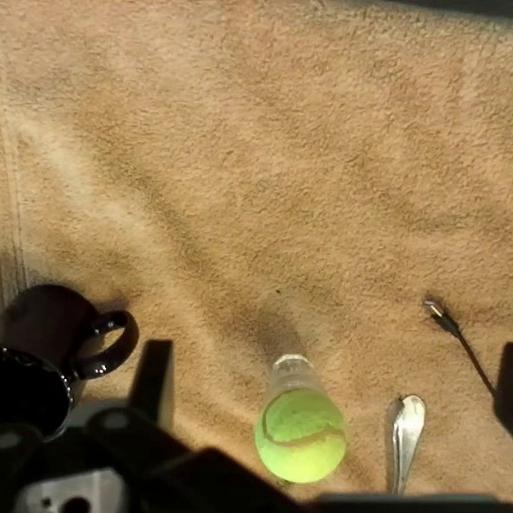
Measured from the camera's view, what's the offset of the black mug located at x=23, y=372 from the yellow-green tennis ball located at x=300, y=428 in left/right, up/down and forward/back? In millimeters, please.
201 left, 30 up, 54 forward
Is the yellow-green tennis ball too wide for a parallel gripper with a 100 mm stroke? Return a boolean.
false
